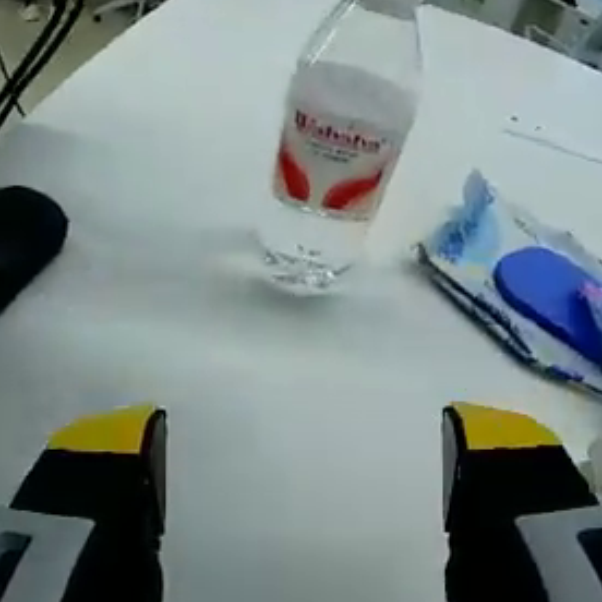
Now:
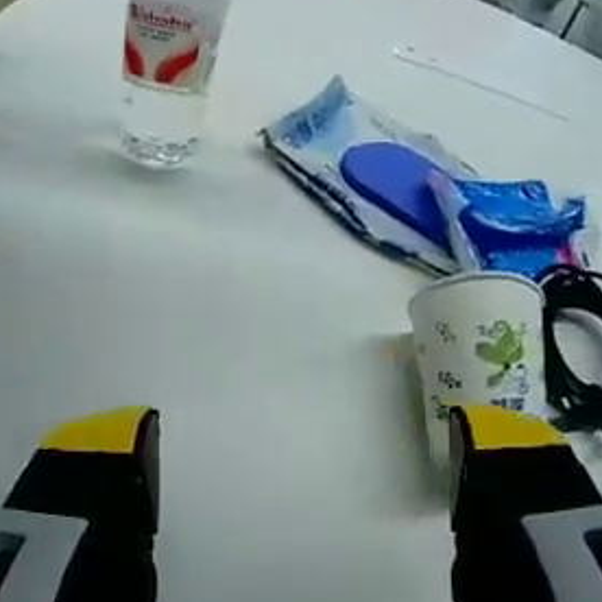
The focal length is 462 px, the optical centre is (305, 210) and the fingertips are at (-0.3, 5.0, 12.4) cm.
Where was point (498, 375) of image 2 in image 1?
out of view
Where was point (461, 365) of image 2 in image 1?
out of view
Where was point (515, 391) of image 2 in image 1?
out of view
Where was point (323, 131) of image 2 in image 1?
[473, 239]
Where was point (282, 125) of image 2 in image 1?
[436, 238]
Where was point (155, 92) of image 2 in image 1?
[318, 218]
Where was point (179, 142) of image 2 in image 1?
[333, 265]
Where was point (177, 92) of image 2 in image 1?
[345, 218]
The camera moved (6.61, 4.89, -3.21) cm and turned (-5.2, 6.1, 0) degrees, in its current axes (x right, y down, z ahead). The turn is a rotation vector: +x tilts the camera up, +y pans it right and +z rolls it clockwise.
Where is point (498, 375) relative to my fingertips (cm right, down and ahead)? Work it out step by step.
In image 1: out of view, so can't triangulate
Depth ≈ 17.2 cm
Right of the camera ≈ 8.0 cm
Down from the camera ≈ 6.9 cm
From the fingertips = (right, down, depth) - fingertips = (8.0, 6.9, 17.2) - (-0.3, 5.0, 12.4) = (8.3, 1.9, 4.8) cm
If I closed now, would that point be between the fingertips? no
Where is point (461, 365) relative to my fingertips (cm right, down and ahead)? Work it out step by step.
In image 1: out of view, so can't triangulate
Depth ≈ 18.1 cm
Right of the camera ≈ 6.6 cm
Down from the camera ≈ 6.6 cm
From the fingertips = (right, down, depth) - fingertips = (6.6, 6.6, 18.1) - (-0.3, 5.0, 12.4) = (6.9, 1.6, 5.7) cm
If I closed now, would that point be between the fingertips? no
